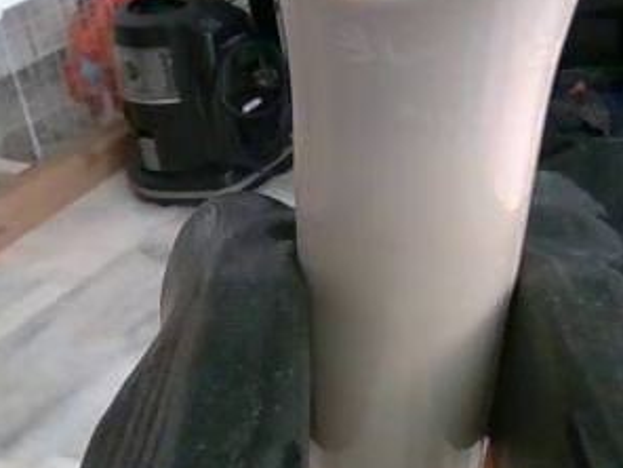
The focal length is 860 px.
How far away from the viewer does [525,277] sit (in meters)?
0.080

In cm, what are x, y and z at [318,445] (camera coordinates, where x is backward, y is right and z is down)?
(-8.9, 0.1, 2.2)

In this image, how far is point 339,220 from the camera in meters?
0.073

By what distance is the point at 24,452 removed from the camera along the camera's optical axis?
120.6cm

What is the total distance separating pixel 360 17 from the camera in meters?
0.063

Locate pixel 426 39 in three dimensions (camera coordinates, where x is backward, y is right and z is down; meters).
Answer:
(-0.062, 0.008, -0.014)

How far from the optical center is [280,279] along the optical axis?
74mm

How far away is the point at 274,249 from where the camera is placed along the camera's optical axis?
7.8cm

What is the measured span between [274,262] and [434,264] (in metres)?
0.014

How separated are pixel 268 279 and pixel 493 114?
23 millimetres

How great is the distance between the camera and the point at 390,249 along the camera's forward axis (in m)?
0.072

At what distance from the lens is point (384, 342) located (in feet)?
0.256

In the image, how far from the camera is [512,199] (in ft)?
0.237

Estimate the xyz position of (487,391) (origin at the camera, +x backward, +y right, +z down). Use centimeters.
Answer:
(-8.5, 1.7, 1.5)
